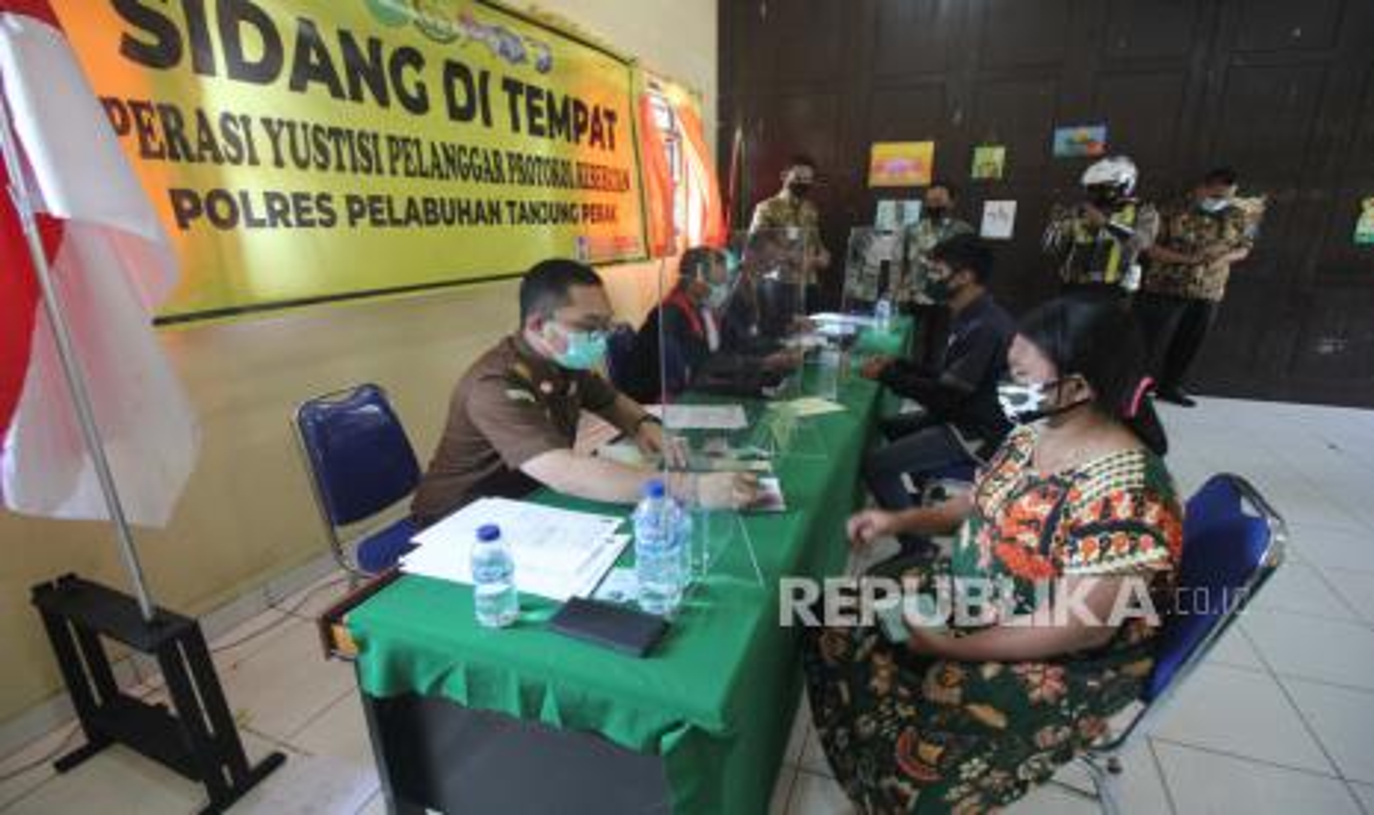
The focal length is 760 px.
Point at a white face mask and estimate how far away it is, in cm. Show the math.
Pixel: (1032, 400)
Edge pixels: (997, 400), (1085, 403)
Apparent size = √((1085 − 997)² + (403 − 400)²) = 88 px
True size ≈ 15.5 cm
Distance from the camera = focal length × true size ÷ apparent size = 760 × 15.5 ÷ 88 = 133.9 cm
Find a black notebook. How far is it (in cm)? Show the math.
Pixel: (610, 624)
Edge pixels: (554, 615), (660, 636)
Apparent size = √((660 − 554)² + (636 − 615)²) = 108 px
True size ≈ 15.5 cm
Distance from the camera = focal length × true size ÷ apparent size = 760 × 15.5 ÷ 108 = 109.1 cm
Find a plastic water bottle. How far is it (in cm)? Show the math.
Pixel: (657, 550)
Edge pixels: (657, 482), (660, 612)
Apparent size = √((660 − 657)² + (612 − 482)²) = 130 px
True size ≈ 19.8 cm
Distance from the camera = focal length × true size ÷ apparent size = 760 × 19.8 ÷ 130 = 115.8 cm
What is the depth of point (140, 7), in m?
1.671
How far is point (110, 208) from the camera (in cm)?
134.8
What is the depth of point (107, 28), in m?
1.617
